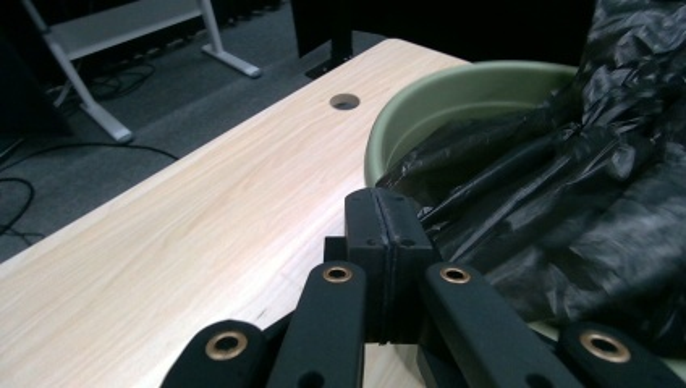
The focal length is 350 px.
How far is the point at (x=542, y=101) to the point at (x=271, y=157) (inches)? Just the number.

13.2

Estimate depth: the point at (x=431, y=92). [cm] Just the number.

24.6

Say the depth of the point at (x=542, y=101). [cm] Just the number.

26.2

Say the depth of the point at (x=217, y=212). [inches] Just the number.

16.6

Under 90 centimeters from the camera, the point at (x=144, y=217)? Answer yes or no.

Yes.

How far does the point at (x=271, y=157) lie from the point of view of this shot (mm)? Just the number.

485

